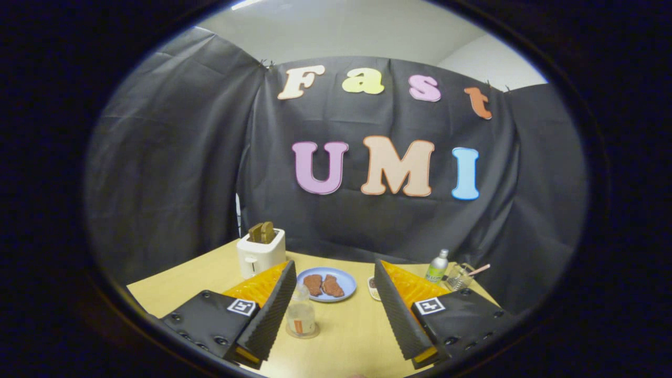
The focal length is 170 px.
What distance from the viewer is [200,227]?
0.672 m

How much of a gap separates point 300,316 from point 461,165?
3.046ft

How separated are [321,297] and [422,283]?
0.472 m

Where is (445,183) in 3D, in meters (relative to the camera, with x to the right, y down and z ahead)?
(0.515, -0.068, 0.726)

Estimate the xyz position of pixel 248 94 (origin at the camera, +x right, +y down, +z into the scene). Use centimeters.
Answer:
(-63.0, -79.7, 84.8)

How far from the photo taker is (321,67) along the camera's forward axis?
0.808 metres

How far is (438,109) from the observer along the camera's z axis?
2.261 ft

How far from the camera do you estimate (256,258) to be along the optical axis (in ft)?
1.509

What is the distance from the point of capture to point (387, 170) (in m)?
0.791

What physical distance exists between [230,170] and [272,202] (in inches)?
13.90

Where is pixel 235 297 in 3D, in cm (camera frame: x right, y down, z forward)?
(-6.0, 6.7, 6.8)

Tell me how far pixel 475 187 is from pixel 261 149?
1256mm

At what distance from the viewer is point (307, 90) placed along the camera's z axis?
860mm

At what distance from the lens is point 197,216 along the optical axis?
65.4 cm

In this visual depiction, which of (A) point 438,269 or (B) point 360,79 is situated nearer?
(A) point 438,269

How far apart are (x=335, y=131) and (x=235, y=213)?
826 mm

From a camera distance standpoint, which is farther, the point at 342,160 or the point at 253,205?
the point at 253,205

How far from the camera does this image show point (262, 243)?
0.551 metres

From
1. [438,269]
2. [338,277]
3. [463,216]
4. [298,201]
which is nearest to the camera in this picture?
[438,269]

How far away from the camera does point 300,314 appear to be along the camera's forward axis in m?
0.251

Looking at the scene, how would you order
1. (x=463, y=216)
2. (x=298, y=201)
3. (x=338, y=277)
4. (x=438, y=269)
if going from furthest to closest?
(x=298, y=201) > (x=463, y=216) > (x=338, y=277) > (x=438, y=269)

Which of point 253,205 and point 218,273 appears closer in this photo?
point 218,273

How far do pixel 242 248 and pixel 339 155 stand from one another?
65.2 centimetres
